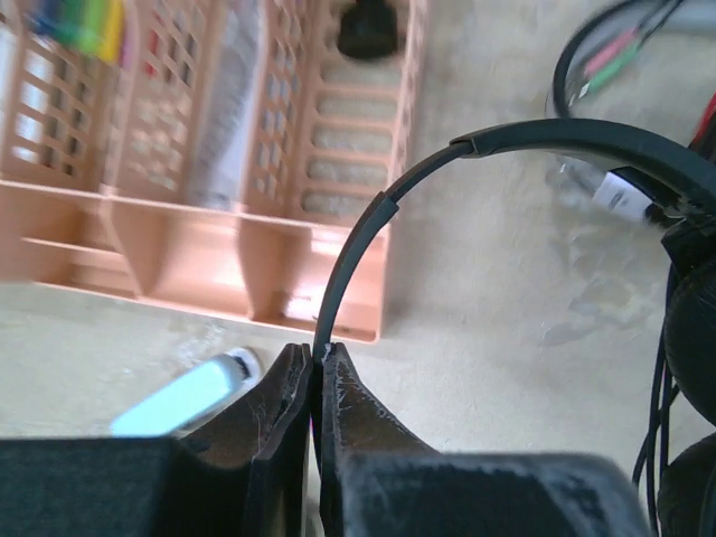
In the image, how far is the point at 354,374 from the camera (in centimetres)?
11.3

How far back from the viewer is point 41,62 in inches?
12.18

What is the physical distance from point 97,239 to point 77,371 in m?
0.105

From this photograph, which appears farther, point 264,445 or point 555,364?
point 555,364

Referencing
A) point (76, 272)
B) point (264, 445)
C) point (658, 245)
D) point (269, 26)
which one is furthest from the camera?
point (76, 272)

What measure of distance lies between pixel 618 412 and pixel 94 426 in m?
0.376

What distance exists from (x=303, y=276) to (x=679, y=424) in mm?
263

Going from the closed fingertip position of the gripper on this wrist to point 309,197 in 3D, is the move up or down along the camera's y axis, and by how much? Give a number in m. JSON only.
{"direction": "up", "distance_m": 0.077}

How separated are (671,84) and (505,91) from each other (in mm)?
106

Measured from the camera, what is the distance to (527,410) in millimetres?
320

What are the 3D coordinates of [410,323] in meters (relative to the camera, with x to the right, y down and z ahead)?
(0.036, 0.038, 0.334)

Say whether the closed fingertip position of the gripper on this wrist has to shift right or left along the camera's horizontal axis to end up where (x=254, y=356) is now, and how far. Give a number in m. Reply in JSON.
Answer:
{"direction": "left", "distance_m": 0.063}

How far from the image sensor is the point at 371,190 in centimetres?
34.1

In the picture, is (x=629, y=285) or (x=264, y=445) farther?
(x=629, y=285)

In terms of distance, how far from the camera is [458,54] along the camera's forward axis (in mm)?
340

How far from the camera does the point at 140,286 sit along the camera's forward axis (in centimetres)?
31.5

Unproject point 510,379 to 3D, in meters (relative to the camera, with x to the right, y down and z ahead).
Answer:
(0.102, 0.075, 0.323)

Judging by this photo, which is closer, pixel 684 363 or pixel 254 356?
pixel 684 363

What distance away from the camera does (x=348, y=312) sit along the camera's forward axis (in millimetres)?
337

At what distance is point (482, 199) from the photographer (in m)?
0.332

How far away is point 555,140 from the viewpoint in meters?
0.118

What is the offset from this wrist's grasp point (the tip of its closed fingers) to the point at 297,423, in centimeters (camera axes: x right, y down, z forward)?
(0.1, 0.2, -6.1)

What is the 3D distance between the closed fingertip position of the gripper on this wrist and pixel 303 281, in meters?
0.197

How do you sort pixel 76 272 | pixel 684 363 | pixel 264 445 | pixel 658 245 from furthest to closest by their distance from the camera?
pixel 76 272
pixel 658 245
pixel 684 363
pixel 264 445

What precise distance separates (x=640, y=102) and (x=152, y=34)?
12.50 inches

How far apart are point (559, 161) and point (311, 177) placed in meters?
0.171

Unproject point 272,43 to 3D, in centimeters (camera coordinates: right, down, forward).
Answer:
(-4.9, -12.8, 27.1)
